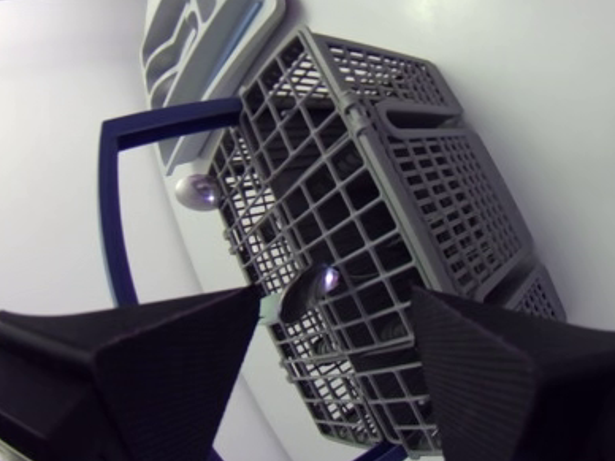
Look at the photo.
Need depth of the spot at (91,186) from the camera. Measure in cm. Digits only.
67.4
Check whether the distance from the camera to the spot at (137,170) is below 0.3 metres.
No.
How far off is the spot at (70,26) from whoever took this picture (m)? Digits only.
0.795
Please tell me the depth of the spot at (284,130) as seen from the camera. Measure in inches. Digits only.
6.9
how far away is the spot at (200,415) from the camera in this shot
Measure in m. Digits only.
0.071
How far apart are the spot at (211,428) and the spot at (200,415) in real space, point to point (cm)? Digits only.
0.9
